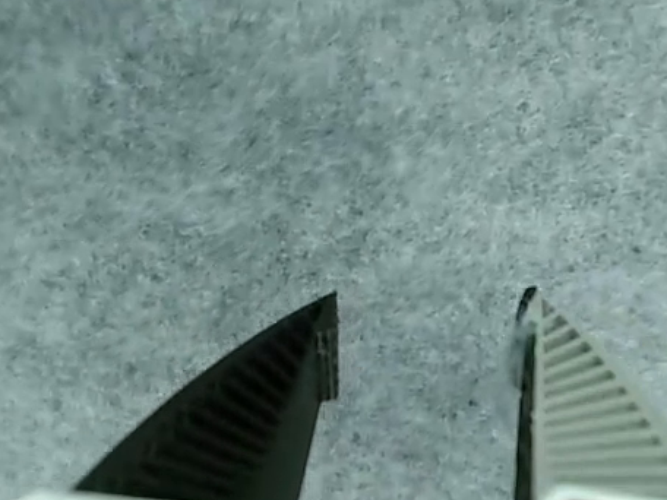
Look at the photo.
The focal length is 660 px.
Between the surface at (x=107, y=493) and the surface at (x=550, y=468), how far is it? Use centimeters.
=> It's about 5.4 cm.
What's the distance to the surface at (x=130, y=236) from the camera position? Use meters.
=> Roughly 0.168 m from the viewpoint.
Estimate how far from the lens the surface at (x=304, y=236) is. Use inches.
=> The depth is 6.4 in.
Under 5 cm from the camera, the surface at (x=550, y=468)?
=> No.
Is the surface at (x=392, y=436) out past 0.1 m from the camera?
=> Yes.
